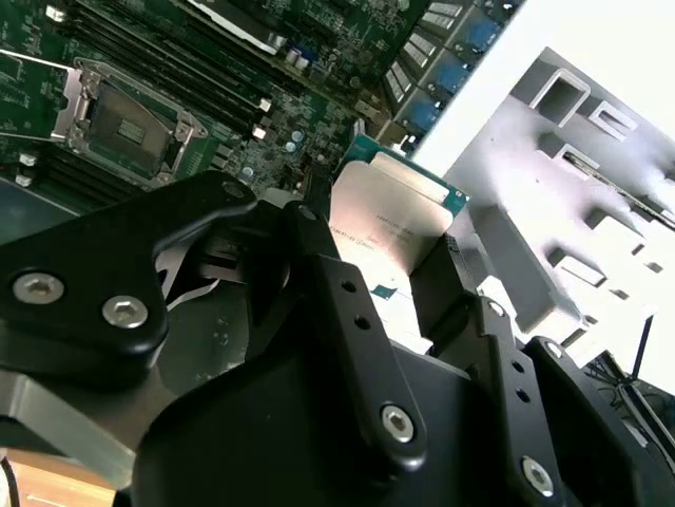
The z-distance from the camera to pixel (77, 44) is 29.1 centimetres.
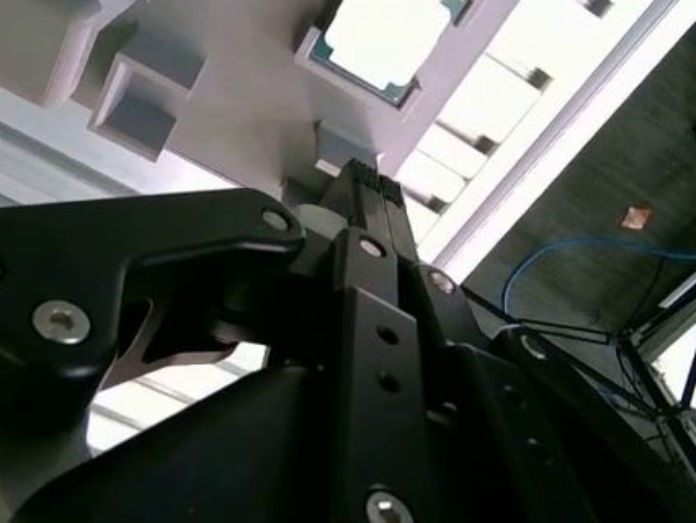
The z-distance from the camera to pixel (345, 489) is 6.6 centimetres.
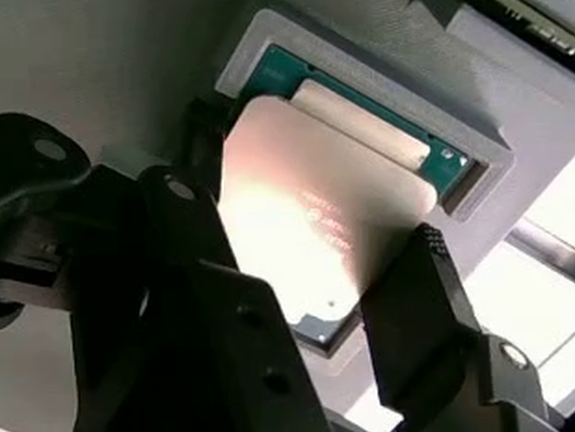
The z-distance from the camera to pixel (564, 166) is 16.1 centimetres.
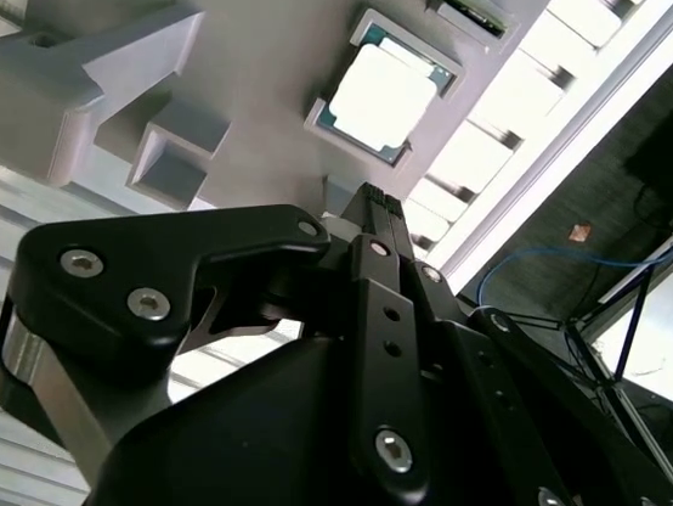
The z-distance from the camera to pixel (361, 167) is 27.2 centimetres.
